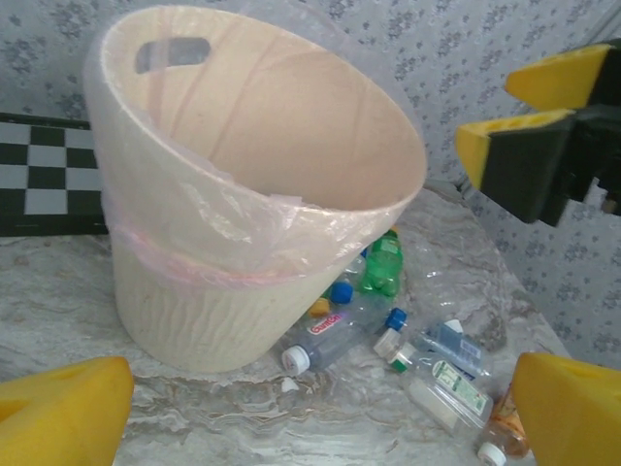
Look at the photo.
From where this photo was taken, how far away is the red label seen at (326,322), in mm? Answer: 482 millimetres
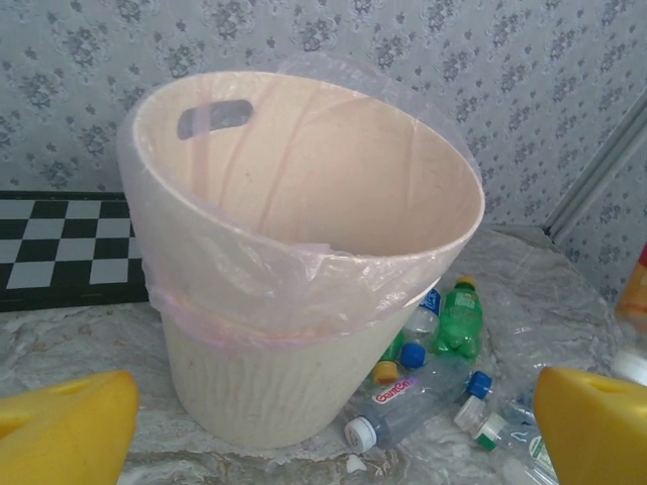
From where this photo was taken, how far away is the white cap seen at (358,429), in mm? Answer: 407 millimetres
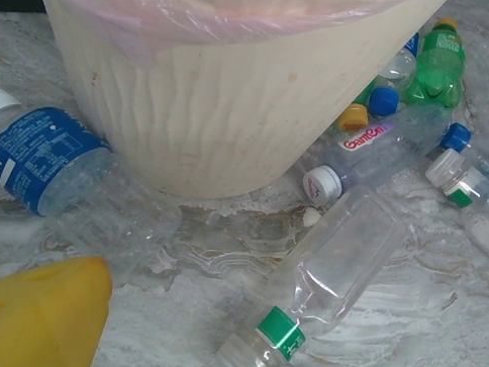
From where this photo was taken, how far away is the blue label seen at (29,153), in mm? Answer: 246 millimetres
